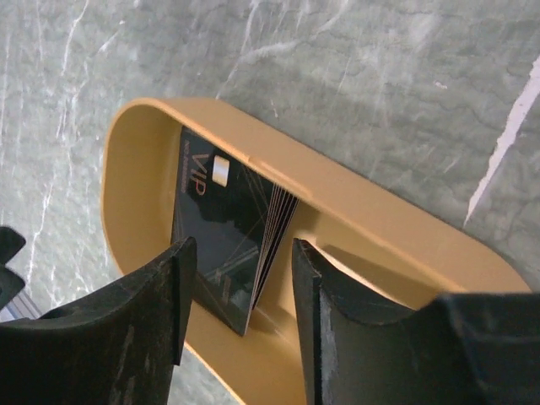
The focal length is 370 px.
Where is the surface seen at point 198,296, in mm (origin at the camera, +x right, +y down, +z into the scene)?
(-37, 48, 186)

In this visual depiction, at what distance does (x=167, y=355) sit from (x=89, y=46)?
0.21m

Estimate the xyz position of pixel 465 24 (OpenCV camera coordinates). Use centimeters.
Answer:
(6.0, -5.4, 11.3)

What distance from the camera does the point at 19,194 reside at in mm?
380

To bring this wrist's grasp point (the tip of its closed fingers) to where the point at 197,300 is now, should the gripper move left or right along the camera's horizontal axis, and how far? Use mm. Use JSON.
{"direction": "left", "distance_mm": 27}

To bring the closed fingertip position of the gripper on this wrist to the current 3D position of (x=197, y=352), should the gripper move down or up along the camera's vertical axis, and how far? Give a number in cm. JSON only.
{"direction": "down", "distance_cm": 5.0}

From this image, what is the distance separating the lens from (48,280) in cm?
39.0

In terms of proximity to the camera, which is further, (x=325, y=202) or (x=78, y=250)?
(x=78, y=250)

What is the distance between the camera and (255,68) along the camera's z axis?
0.16 m

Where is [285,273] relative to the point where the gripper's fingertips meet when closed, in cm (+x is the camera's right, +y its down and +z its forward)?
(1.8, 1.6, 2.5)

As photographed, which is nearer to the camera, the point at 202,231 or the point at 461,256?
the point at 461,256

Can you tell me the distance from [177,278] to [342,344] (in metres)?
0.08

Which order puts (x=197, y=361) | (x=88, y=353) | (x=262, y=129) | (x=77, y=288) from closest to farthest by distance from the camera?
(x=88, y=353)
(x=262, y=129)
(x=197, y=361)
(x=77, y=288)

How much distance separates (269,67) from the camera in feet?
0.52

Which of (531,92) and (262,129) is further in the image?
(262,129)

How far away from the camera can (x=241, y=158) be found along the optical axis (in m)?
0.12

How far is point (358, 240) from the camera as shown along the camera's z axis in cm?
14.8

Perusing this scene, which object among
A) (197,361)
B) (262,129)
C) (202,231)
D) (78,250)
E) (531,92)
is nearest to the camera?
(531,92)

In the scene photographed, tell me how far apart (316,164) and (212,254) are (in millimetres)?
69

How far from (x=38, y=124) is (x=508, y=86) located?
341 millimetres

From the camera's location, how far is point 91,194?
0.926 ft

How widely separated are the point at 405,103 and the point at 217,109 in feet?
0.24

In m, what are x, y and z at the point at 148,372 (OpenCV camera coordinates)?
(-0.032, 0.045, 0.096)

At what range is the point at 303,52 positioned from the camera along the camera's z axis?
0.481 feet

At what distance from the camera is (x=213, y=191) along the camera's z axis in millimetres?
159

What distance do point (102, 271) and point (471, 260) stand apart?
11.06 inches

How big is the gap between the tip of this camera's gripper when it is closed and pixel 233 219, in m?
0.01
